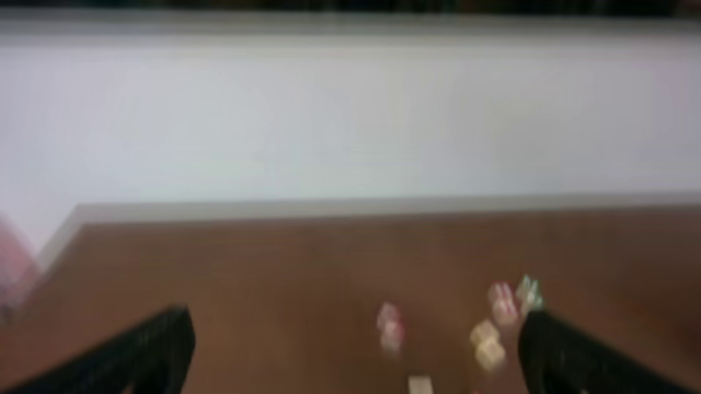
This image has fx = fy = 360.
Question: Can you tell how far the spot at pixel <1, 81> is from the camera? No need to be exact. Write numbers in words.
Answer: Sixty-six centimetres.

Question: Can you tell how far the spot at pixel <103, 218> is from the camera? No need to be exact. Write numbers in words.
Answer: Seventy-six centimetres.

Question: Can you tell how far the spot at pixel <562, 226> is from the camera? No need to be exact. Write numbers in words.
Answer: Seventy-eight centimetres.

